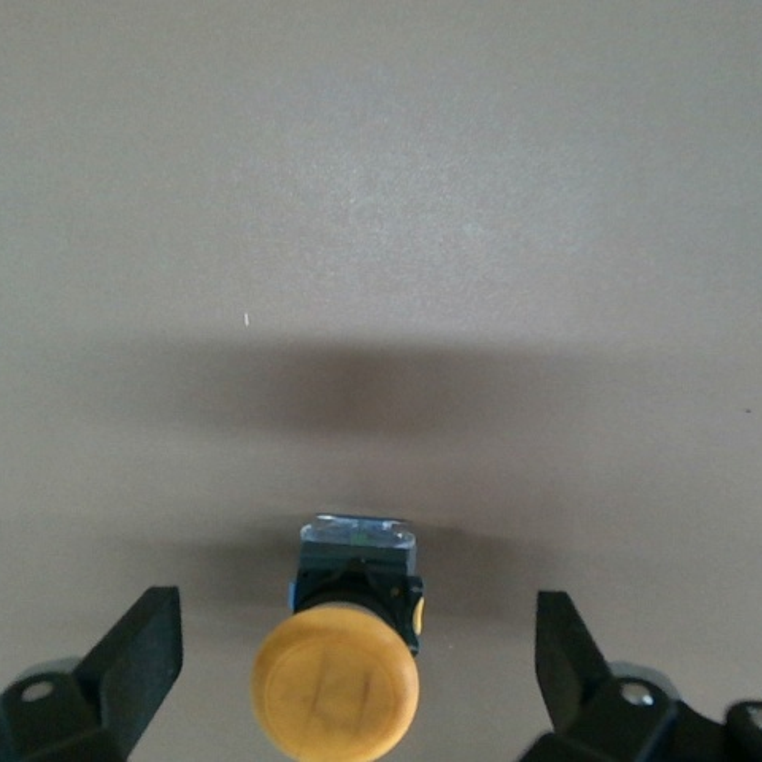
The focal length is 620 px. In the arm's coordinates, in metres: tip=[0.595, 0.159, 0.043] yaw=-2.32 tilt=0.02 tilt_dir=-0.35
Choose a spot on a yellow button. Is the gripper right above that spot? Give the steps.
Yellow button: pixel (337, 685)
Going straight down, the gripper lands at: (365, 607)
Offset right in the picture ~ -0.004 m
Offset up in the picture ~ -0.003 m
Picture right, in the arm's axes = (cos(yaw), sin(yaw)) = (cos(-2.32), sin(-2.32)) = (-0.681, -0.732)
Picture up, in the arm's axes = (-sin(yaw), cos(yaw)) = (0.732, -0.681)
Move = offset right * picture right + offset up * picture up = -0.004 * (-0.681, -0.732) + (-0.003) * (0.732, -0.681) = (0.001, 0.005) m
Target = tip + move = (0.595, 0.159) + (0.001, 0.005) = (0.596, 0.164) m
Distance to move = sqrt(0.001**2 + 0.005**2) = 0.005 m
Lined up (within 0.02 m)? 0.005 < 0.02, so yes
